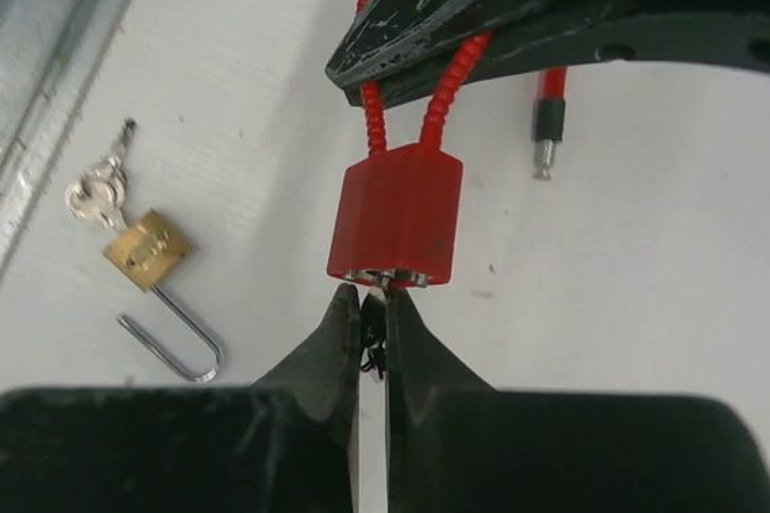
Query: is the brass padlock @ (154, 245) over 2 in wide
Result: no
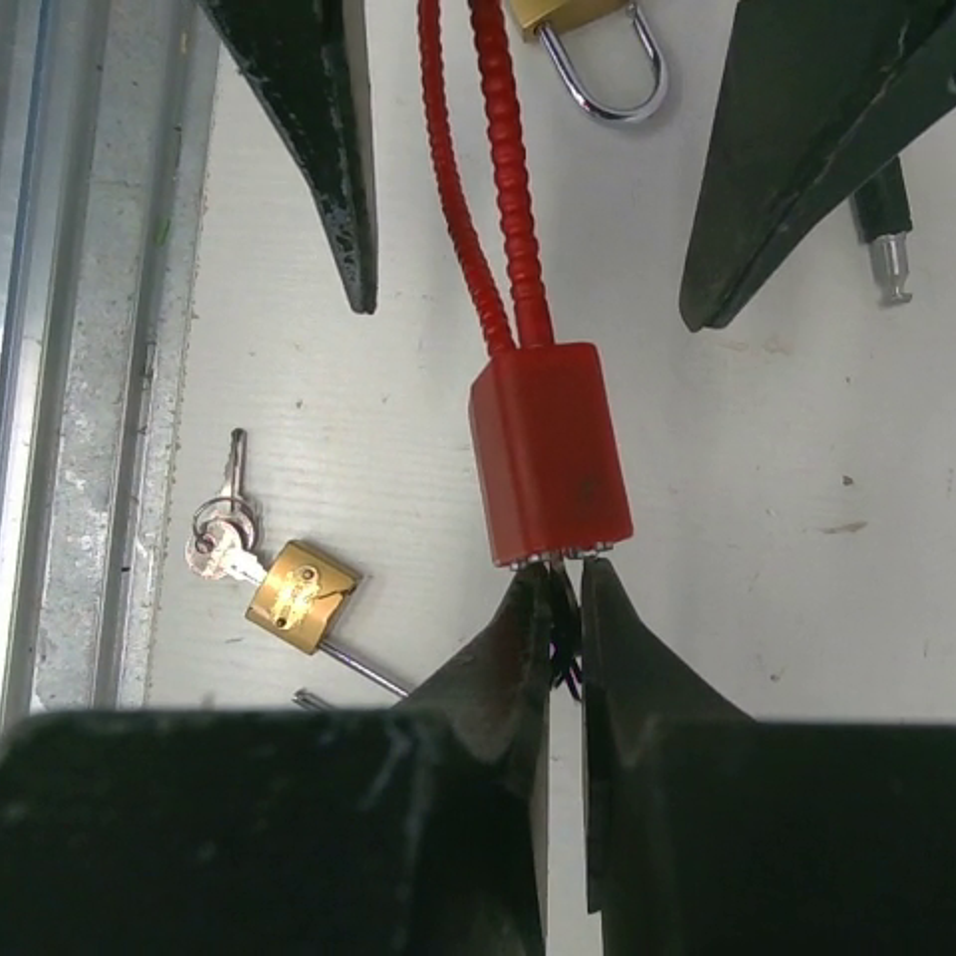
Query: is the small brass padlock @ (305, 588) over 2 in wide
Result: no
